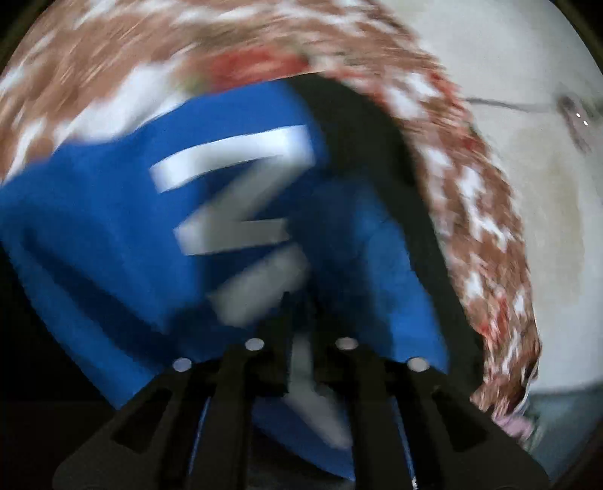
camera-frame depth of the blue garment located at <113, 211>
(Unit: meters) Relative to the camera, the blue garment located at <113, 211> sits at a depth of 0.090 meters.
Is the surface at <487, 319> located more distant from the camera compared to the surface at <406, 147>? yes
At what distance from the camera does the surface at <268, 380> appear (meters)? From the viewpoint of this photo, the surface at <268, 380> is 0.068 meters away.
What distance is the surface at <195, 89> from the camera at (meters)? Measured from the camera, the surface at <195, 89> is 0.134 meters away.
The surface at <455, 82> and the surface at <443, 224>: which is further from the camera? Between the surface at <455, 82> and the surface at <443, 224>, the object deeper in the scene is the surface at <455, 82>.
